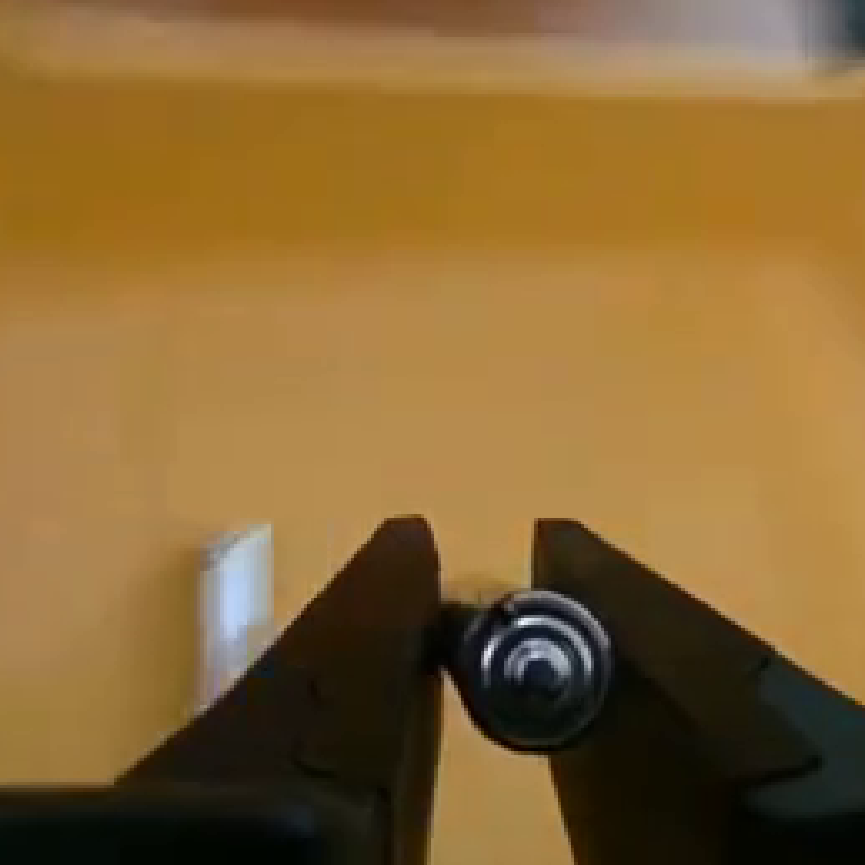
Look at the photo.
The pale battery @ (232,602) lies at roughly 15.8 centimeters from the camera.
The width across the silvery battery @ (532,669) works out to 1.2 centimeters.
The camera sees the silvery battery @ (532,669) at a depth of 7.8 centimeters.
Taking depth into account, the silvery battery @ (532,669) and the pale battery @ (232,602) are 8.8 centimeters apart.
